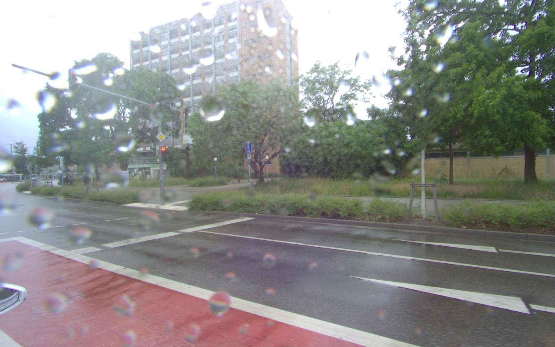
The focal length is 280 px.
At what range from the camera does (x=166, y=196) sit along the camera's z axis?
20.2m

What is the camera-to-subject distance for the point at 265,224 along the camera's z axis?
923 cm

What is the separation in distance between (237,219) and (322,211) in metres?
3.13

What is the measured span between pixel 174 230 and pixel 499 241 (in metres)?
8.57

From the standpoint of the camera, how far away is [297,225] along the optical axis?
9916mm

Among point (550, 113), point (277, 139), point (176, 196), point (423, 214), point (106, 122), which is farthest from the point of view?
point (106, 122)

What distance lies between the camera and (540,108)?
14536 millimetres

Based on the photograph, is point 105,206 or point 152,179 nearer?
point 105,206

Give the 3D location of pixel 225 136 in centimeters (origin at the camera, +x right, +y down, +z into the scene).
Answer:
(-394, -308, 2137)

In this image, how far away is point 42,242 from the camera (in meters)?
6.85

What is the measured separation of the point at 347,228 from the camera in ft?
29.6

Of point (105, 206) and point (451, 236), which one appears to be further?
point (105, 206)

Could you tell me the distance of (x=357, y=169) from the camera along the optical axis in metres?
22.9

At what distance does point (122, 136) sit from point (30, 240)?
40.3 metres

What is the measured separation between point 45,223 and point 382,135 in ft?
69.9

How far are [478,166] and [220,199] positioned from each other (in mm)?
22724

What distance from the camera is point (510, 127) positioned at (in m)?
11.6

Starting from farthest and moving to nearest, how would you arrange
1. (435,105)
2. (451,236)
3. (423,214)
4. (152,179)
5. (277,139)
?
(152,179) → (277,139) → (423,214) → (435,105) → (451,236)

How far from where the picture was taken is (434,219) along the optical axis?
28.2 ft

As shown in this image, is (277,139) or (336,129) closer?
(336,129)

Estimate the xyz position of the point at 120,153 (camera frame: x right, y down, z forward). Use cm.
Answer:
(-2592, -398, 4691)

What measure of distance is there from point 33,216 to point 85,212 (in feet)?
5.91

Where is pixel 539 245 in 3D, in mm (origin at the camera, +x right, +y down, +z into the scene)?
(6021, 1474, 6528)
